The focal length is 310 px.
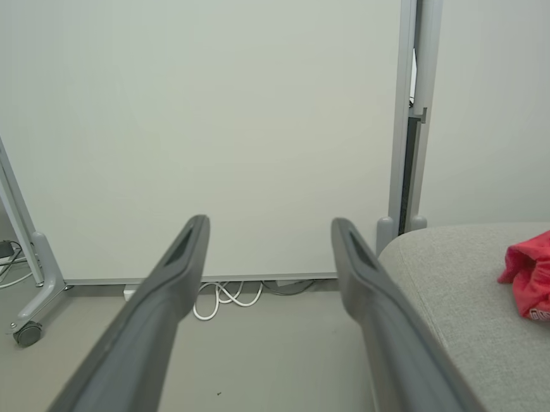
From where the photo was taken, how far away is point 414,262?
430mm

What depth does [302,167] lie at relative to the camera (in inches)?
29.33

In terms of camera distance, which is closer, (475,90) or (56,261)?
(475,90)

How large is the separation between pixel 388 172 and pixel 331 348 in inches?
17.23

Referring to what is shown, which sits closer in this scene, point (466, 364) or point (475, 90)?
point (466, 364)

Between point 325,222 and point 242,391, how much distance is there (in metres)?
0.430

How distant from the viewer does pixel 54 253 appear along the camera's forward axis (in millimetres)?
894

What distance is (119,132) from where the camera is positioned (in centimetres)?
73.7

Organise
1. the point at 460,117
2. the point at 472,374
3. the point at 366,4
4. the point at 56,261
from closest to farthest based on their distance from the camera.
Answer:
the point at 472,374 → the point at 366,4 → the point at 460,117 → the point at 56,261

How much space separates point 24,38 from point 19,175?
34.6 centimetres

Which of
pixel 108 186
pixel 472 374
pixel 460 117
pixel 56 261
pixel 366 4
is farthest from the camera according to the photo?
pixel 56 261

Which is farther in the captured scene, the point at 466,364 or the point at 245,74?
the point at 245,74

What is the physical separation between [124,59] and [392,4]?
56.6 cm

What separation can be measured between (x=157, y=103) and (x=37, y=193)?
0.437 m

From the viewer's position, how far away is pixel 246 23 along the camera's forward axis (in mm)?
630

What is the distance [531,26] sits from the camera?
586mm

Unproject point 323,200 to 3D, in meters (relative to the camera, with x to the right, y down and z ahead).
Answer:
(0.119, -0.013, 0.775)

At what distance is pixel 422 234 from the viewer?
0.493 metres

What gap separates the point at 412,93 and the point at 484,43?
6.20 inches

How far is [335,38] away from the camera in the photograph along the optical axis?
24.88 inches

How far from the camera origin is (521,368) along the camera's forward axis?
0.249 metres

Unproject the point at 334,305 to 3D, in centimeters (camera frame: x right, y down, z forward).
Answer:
(16.3, 27.7, 85.6)

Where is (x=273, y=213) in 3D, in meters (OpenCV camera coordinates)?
(-0.005, 0.021, 0.798)
